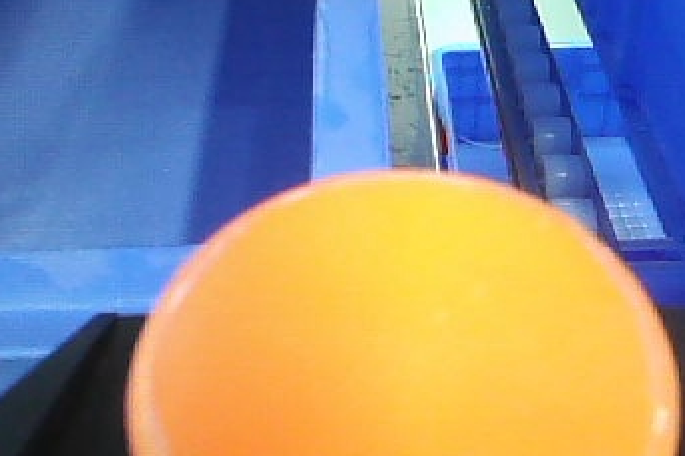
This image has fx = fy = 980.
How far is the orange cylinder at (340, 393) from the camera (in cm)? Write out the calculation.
Actual size ≈ 4.4 cm
Edges: (128, 393), (676, 393)
Apparent size = 676 - 128 = 548 px
Depth = focal length · actual size / apparent size = 980 · 4.4 / 548 = 7.9 cm
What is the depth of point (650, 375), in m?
0.080
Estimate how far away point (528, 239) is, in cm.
9.1
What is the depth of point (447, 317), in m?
0.083
